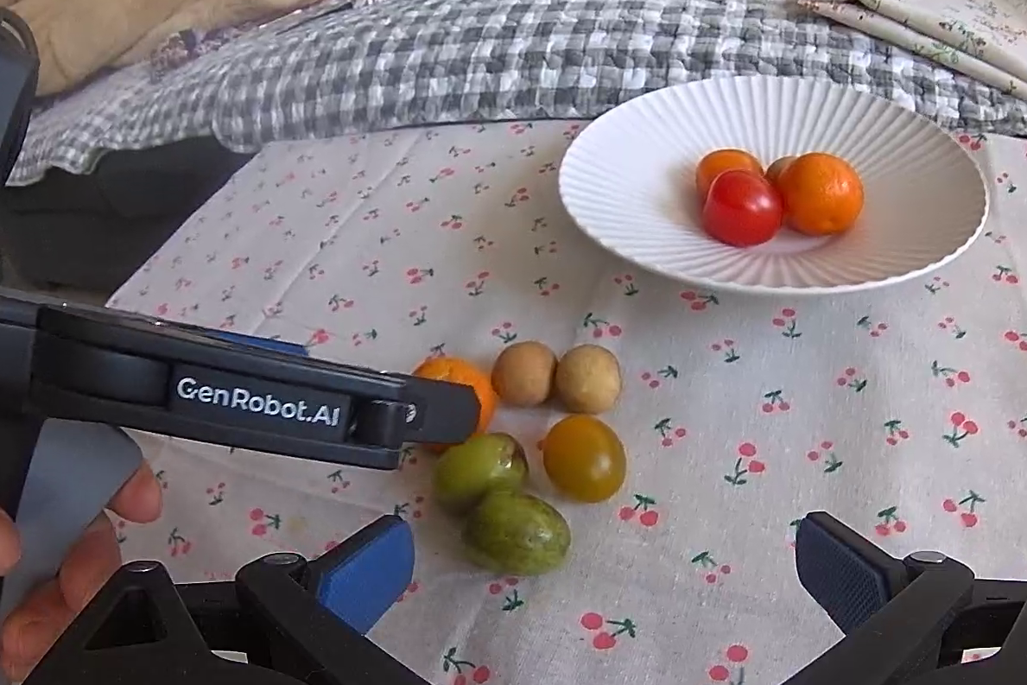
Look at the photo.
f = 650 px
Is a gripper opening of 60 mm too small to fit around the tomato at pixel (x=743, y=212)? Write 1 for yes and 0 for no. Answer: 0
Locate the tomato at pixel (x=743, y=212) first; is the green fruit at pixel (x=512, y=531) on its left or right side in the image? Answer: Left
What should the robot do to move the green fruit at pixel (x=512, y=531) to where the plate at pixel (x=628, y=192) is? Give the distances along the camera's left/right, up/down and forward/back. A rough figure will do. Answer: 41 mm right, 143 mm up, 128 mm forward
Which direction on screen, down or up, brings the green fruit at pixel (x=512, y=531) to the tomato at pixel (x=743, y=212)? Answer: Up
